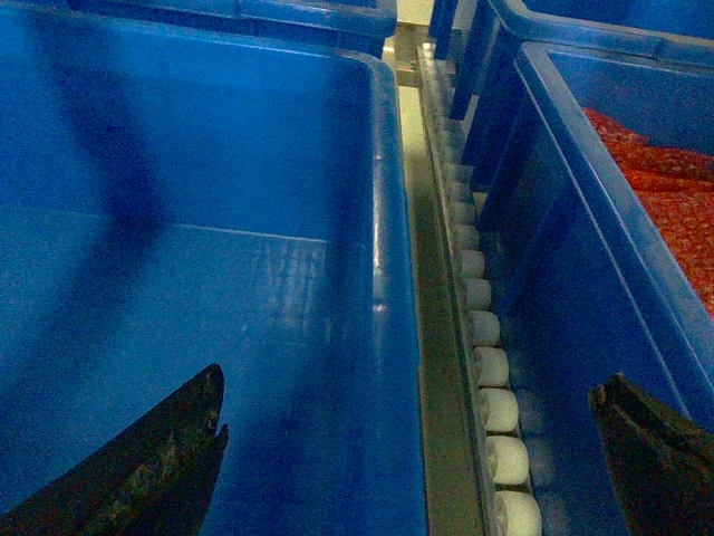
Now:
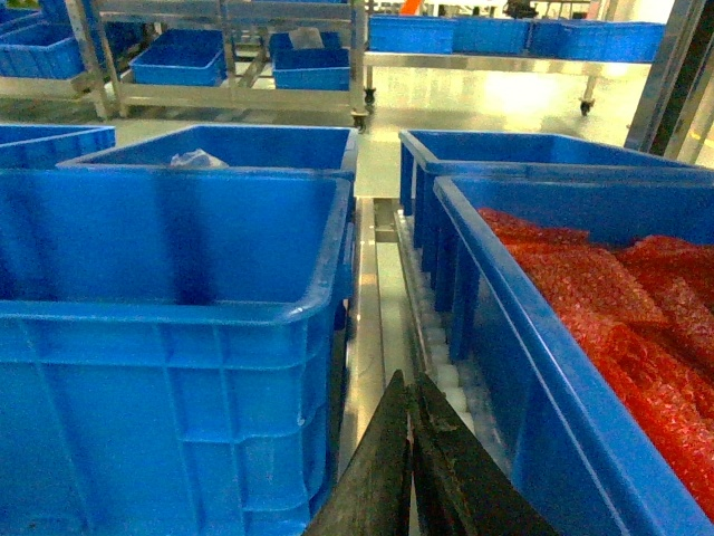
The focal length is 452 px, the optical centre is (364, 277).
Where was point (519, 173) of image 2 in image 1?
[644, 51]
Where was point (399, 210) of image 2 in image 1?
[426, 44]
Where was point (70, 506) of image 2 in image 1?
out of view
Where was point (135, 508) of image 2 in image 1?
out of view
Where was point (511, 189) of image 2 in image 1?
[626, 75]
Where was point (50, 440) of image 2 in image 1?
out of view
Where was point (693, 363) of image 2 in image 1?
out of view
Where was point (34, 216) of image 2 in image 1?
out of view
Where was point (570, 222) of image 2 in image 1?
[682, 131]
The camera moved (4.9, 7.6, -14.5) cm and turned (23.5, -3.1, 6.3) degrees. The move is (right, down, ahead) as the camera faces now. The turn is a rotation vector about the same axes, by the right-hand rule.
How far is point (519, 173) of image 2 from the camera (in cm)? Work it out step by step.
In image 1: (644, 51)
Lens distortion: small
With the camera's turn undone = (644, 51) rotated by (-23.5, 3.1, -6.3) degrees = (628, 222)
Parallax in x = 628 - 519 = 109 px
Pixels from centre = 628 - 364 = 264 px
Depth = (focal length × move right - pixels from centre × move ahead) / parallax = (452 × 4.9 - 264 × (-14.5)) / 109 = (2214.8 - (-3828)) / 109 = 6042.8 / 109 = 55.4 cm
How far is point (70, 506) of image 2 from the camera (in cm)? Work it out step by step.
In image 1: out of view, so can't triangulate
Depth by eye ≈ 27.5 cm
